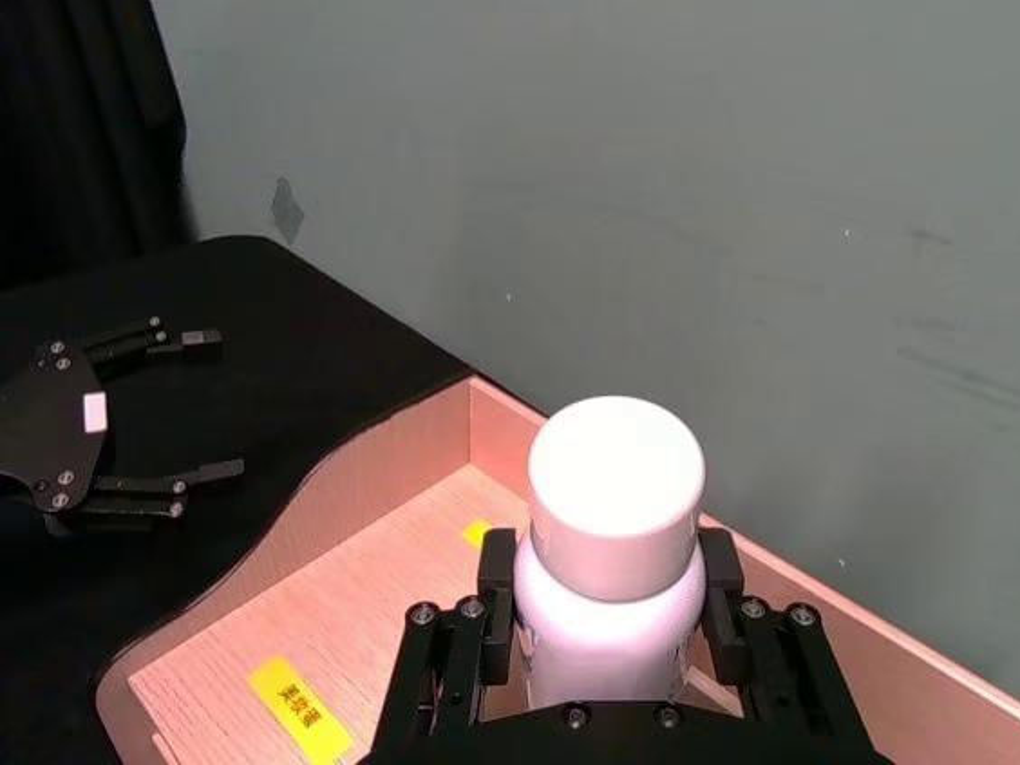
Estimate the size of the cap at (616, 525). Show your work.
Physical size ≈ 3.9 cm
Opposite edges: (616, 396), (616, 603)
Size in the image = 603 - 396 = 207 px
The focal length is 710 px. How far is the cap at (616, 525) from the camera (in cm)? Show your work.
Distance = focal length · physical size / size in the image = 710 · 3.9 / 207 = 13.4 cm
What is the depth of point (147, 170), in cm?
85.3
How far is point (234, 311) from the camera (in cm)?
65.5
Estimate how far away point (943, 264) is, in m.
0.327
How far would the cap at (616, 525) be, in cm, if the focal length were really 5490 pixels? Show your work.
Distance = focal length · physical size / size in the image = 5490 · 3.9 / 207 = 103.4 cm
